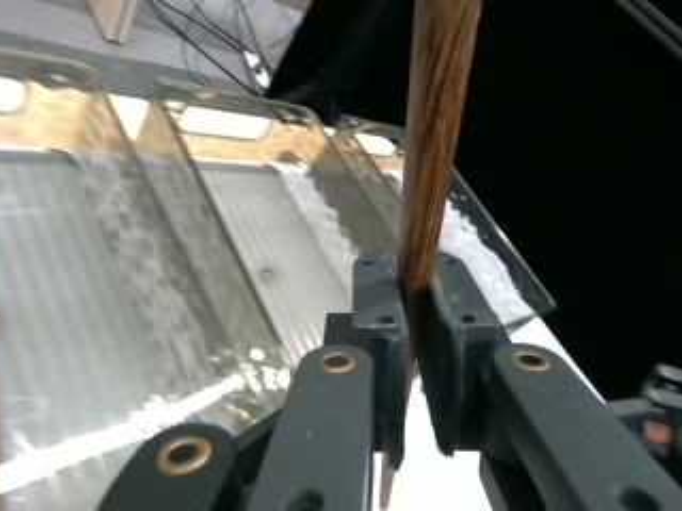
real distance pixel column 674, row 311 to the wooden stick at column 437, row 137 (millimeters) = 1254
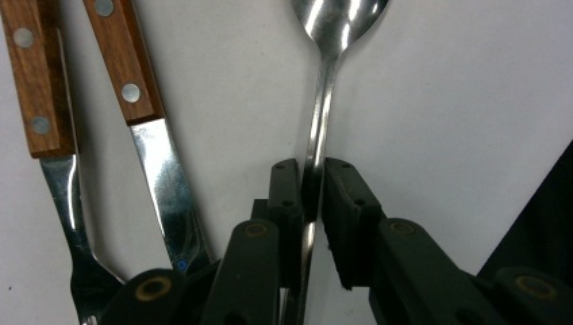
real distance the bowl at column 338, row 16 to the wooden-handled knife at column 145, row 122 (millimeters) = 73
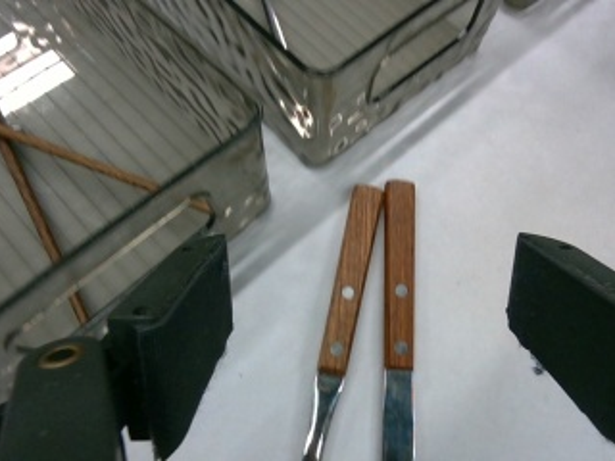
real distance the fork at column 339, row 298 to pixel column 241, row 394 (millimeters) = 62
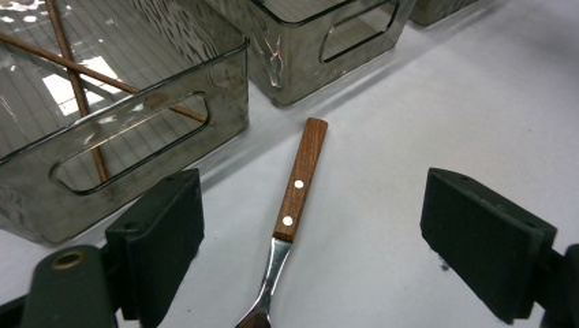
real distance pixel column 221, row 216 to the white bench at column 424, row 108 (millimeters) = 190
